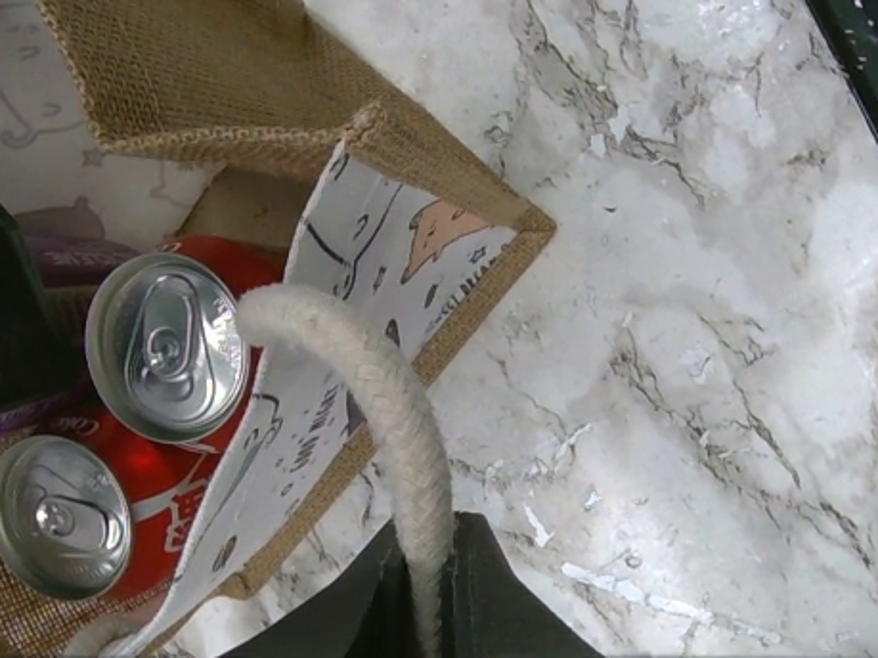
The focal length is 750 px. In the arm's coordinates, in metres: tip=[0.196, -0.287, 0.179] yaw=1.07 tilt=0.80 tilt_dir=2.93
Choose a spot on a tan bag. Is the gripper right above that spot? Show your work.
Tan bag: at (203, 65)
Spot straight below the gripper: (562, 437)
Error right in the picture ≈ -0.078 m
Error up in the picture ≈ 0.111 m
Picture right, in the arm's axes = (cos(yaw), sin(yaw)) = (cos(1.07), sin(1.07)) = (0.480, 0.877)
Picture up, in the arm's axes = (-sin(yaw), cos(yaw)) = (-0.877, 0.480)
Move = error right × picture right + error up × picture up = -0.078 × (0.480, 0.877) + 0.111 × (-0.877, 0.480) = (-0.135, -0.015) m
Goal = tip + move = (0.196, -0.287) + (-0.135, -0.015) = (0.061, -0.302) m
Length of the move = √((-0.135)² + (-0.015)²) = 0.136 m
Lined up (within 0.02 m)? 0.136 ≥ 0.02, so no
